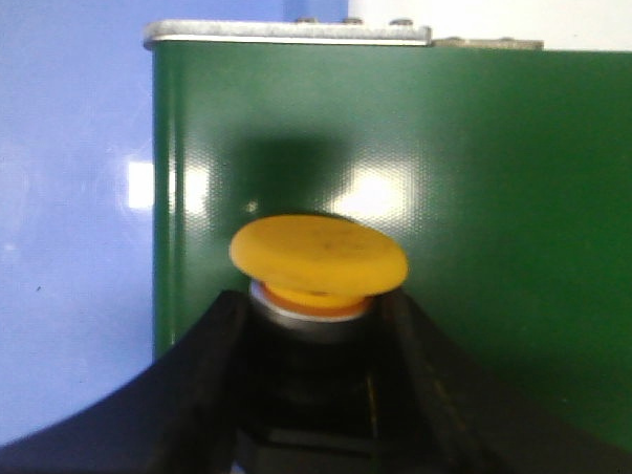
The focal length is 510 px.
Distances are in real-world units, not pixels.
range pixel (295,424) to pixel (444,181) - 7.8 centimetres
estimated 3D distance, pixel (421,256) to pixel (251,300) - 5.6 centimetres
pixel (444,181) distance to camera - 14.8 centimetres
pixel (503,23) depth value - 17.7 centimetres
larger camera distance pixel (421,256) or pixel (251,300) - Pixel (421,256)
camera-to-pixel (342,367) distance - 11.5 centimetres
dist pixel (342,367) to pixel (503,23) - 13.5 centimetres
